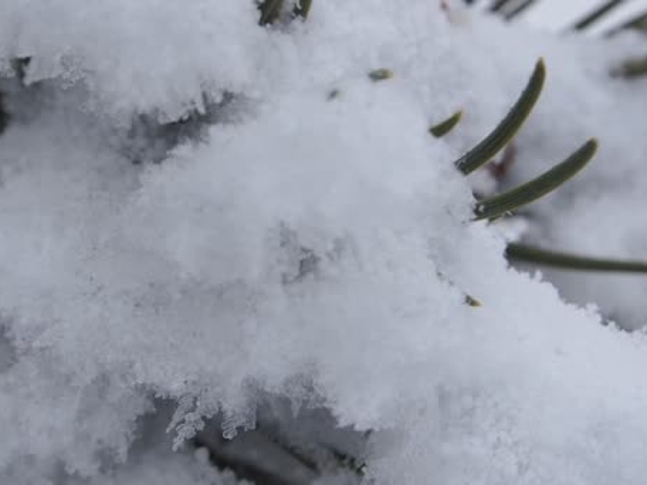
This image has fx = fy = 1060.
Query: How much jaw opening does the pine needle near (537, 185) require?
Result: about 0.002 metres
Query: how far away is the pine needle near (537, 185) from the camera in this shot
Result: about 0.105 metres
